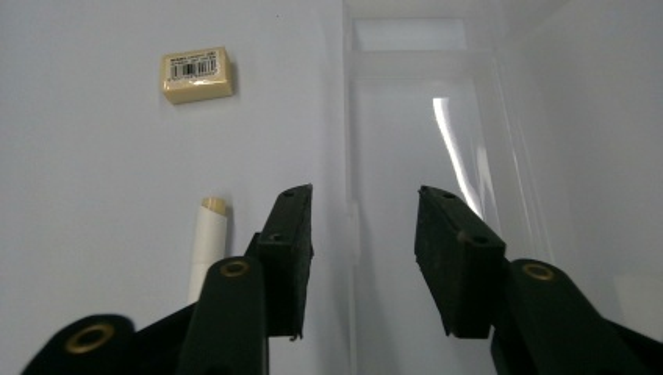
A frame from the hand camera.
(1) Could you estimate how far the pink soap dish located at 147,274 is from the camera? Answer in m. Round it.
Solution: Not in the image.
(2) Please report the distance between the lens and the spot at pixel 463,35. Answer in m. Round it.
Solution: About 0.19 m.
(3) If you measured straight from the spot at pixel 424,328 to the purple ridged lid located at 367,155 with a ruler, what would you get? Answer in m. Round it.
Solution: Not in frame.
